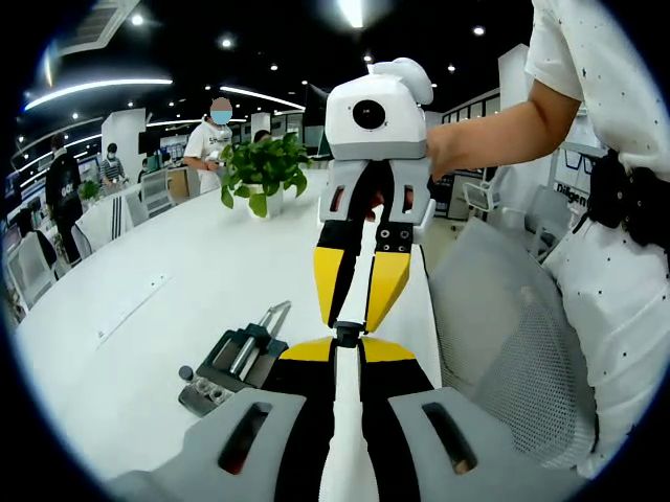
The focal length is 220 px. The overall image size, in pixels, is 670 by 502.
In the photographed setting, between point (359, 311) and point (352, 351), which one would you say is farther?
point (359, 311)

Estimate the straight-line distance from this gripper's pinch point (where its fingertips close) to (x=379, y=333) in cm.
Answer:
23.2

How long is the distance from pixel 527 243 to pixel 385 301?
2122 mm

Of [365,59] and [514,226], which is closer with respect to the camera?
[514,226]

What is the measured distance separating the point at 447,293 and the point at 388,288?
11.73 inches

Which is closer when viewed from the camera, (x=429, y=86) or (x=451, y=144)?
(x=429, y=86)

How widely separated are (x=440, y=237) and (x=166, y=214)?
2.442 m

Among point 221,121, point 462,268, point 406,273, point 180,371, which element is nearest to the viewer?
point 406,273

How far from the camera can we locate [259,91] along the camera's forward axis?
4.138 meters

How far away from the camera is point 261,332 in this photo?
262 millimetres

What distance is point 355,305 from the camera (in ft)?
1.256

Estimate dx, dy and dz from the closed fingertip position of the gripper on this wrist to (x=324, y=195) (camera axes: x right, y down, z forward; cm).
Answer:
(-2.0, -9.9, 6.1)

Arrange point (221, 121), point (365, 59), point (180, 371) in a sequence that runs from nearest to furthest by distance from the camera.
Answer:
point (180, 371)
point (221, 121)
point (365, 59)

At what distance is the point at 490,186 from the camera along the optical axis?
2.087 m

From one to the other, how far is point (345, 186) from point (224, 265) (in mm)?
430

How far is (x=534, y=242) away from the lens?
1418 mm

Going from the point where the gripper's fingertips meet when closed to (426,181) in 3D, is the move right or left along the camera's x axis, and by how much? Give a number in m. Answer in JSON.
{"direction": "right", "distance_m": 0.057}

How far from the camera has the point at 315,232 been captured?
0.652m

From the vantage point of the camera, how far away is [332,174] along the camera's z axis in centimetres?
18.3

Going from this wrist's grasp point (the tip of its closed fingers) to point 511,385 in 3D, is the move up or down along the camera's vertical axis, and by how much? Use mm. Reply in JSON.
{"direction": "down", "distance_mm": 100}

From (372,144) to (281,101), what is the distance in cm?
598.9

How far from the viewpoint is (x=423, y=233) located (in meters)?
0.142

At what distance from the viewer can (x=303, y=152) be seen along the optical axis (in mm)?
711

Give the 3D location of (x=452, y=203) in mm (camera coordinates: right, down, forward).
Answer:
(1508, -575, 2826)

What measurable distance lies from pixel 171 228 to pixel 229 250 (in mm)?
391

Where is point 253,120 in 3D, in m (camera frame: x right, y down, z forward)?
(-2.411, -3.276, 4.884)

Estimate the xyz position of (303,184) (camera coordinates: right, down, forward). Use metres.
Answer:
(-0.148, -0.212, 0.758)
